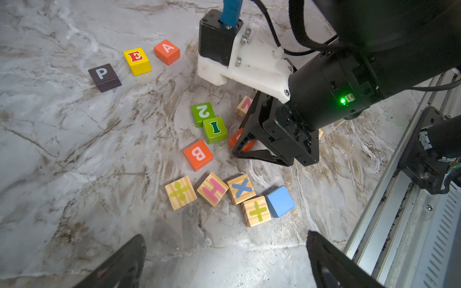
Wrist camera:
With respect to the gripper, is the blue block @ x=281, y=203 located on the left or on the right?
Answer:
Right, no doubt.
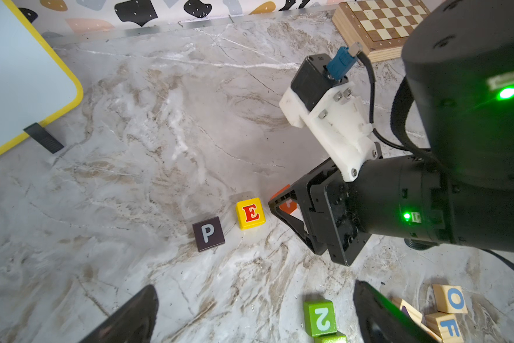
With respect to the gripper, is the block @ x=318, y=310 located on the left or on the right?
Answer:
Right, no doubt.
